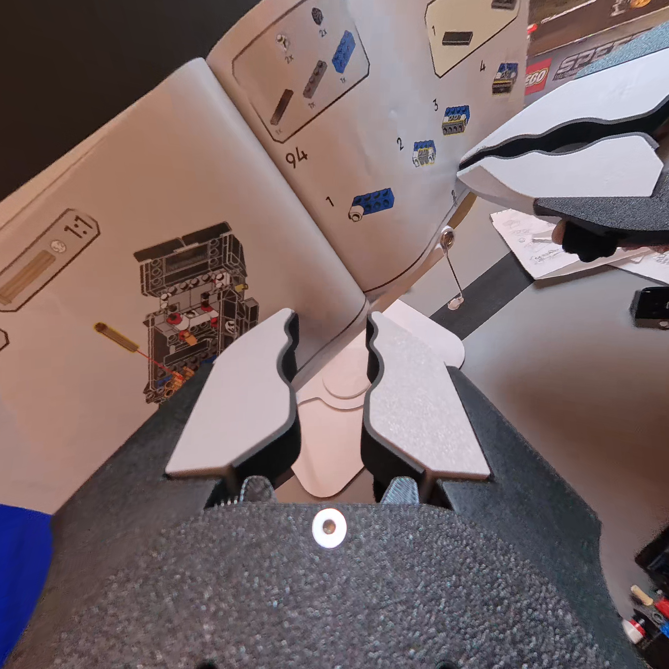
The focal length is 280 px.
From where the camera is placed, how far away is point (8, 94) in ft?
0.291

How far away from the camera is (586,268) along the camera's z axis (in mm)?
290

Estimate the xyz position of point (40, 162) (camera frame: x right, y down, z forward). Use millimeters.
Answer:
(-100, -59, 96)

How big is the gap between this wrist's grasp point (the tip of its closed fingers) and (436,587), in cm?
11.3

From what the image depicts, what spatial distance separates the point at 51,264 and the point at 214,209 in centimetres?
6.0

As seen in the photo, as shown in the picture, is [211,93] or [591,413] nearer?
[211,93]

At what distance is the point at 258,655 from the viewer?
0.120 feet

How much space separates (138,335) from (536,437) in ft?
0.981

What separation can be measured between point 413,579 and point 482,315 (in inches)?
12.54

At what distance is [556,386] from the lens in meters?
0.257

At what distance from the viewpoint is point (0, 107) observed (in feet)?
0.292

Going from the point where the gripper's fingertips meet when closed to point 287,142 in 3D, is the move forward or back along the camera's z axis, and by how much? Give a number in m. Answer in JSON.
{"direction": "back", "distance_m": 0.026}

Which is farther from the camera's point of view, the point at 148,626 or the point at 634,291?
the point at 634,291

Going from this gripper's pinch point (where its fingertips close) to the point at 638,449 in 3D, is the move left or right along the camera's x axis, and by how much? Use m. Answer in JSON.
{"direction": "right", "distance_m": 0.236}

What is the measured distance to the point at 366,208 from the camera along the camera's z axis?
0.139 meters

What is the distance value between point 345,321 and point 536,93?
1.249ft

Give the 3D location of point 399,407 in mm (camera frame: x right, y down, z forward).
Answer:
(18, 20, 77)

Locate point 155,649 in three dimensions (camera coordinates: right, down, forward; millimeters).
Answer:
(-23, 41, 37)

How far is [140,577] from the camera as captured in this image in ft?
0.140

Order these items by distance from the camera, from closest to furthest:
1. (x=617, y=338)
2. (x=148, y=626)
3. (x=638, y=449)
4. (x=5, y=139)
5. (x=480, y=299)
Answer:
(x=148, y=626) < (x=5, y=139) < (x=638, y=449) < (x=617, y=338) < (x=480, y=299)

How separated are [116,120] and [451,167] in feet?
0.523

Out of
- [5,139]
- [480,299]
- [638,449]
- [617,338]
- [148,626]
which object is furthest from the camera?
[480,299]

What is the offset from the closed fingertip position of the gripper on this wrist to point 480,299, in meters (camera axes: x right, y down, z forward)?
(0.171, -0.031, 0.183)

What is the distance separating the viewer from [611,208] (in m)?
0.122

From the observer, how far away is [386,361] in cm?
9.4

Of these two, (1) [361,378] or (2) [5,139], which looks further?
(1) [361,378]

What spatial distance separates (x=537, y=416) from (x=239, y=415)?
0.276 meters
